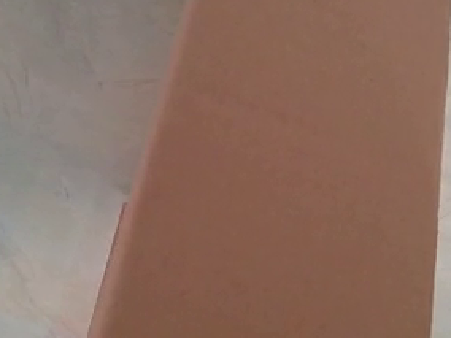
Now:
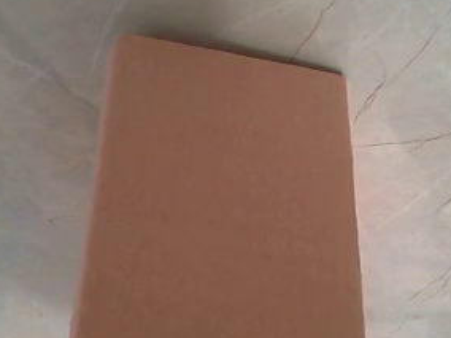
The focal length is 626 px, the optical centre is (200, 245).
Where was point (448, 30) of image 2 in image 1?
out of view
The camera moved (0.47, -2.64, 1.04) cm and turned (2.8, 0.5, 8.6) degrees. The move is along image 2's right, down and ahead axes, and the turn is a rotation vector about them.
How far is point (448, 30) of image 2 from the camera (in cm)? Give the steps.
Same point in image 1: out of view, so can't triangulate
Depth ≈ 9.8 cm
